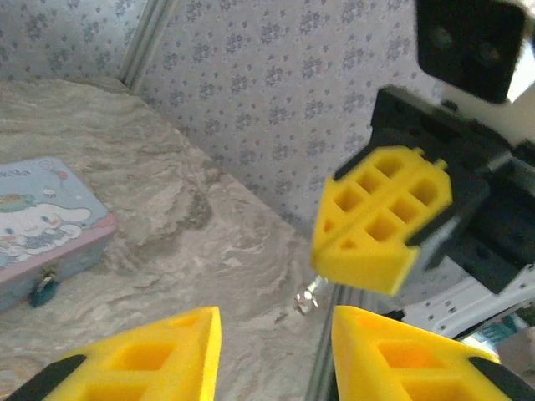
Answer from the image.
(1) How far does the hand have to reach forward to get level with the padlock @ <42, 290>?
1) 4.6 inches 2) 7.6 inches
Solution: 2
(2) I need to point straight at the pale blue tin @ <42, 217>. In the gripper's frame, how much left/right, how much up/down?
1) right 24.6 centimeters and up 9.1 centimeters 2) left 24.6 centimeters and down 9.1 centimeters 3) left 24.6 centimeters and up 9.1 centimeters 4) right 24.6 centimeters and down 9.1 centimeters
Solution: 2
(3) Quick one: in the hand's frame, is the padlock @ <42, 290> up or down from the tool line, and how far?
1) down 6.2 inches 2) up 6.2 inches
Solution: 1
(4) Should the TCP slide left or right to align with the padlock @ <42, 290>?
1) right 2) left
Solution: 2
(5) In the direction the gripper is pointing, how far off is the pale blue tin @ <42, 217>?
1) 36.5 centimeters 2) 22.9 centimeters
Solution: 2
